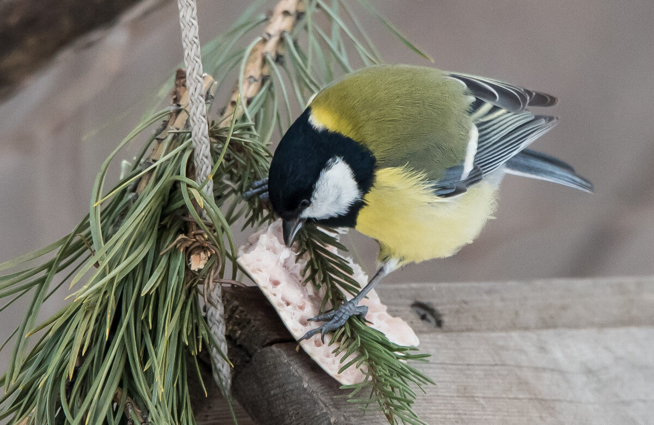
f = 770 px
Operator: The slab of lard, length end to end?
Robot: Along its longest axis, the slab of lard measures 2.6 inches.
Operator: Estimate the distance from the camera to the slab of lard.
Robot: The scene depth at the slab of lard is 10.5 inches.
